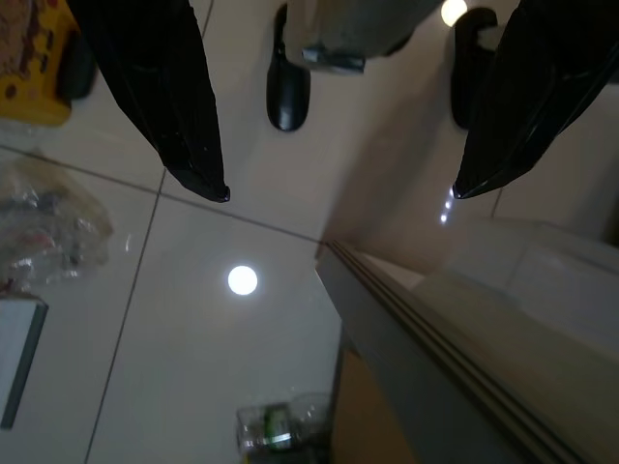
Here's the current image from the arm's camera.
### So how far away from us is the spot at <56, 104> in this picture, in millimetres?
538 mm

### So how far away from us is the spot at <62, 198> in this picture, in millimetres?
580 mm

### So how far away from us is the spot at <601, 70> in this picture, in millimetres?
67 mm

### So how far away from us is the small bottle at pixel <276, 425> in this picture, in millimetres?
725 mm

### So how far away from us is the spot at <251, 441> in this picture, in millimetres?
719 mm

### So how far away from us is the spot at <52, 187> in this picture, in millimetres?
570 mm

